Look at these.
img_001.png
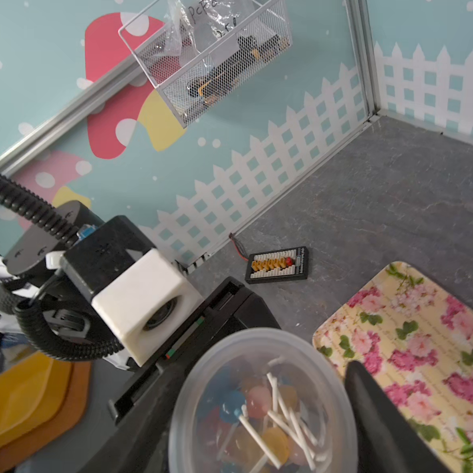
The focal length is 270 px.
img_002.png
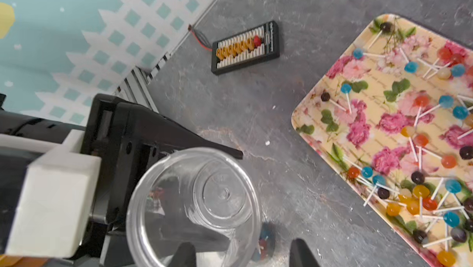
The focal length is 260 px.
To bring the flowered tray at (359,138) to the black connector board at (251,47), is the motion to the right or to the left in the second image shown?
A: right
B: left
B

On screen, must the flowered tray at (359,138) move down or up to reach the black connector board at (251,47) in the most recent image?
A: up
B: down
A

